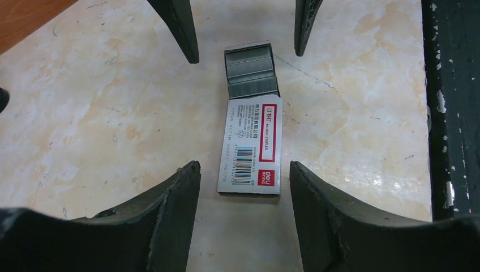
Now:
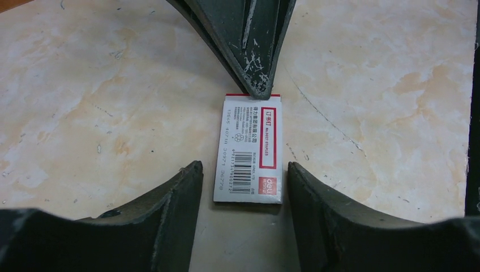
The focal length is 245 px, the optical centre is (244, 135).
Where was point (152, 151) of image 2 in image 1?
[158, 129]
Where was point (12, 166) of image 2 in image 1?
[49, 168]
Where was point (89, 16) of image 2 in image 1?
[79, 36]
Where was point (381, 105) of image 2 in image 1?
[344, 48]
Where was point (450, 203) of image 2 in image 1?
[415, 111]
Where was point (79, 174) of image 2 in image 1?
[104, 162]
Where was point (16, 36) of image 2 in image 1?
[24, 68]
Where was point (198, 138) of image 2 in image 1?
[195, 111]
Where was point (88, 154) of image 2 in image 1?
[107, 145]
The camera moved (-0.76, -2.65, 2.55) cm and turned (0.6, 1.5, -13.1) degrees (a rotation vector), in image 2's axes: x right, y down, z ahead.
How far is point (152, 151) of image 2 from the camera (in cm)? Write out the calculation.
In image 1: (158, 129)
Lens distortion: small
Without the rotation = (158, 129) rotated by (-0.6, -1.5, 13.1) degrees = (154, 111)
Parallax in y = 111 - 151 = -40 px
Pixels from centre = 111 - 135 = -24 px
Depth = (focal length * move down - pixels from centre * move ahead) / parallax = (245 * (-2.65) - (-24) * 2.55) / (-40) = (-649.25 - (-61.2)) / (-40) = -588.05 / (-40) = 14.7 cm
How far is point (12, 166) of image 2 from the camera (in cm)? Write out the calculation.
In image 1: (49, 168)
Lens distortion: small
Without the rotation = (49, 168) rotated by (-0.6, -1.5, 13.1) degrees = (35, 125)
Parallax in y = 125 - 166 = -41 px
Pixels from centre = 125 - 135 = -10 px
Depth = (focal length * move down - pixels from centre * move ahead) / parallax = (245 * (-2.65) - (-10) * 2.55) / (-41) = (-649.25 - (-25.5)) / (-41) = -623.75 / (-41) = 15.2 cm
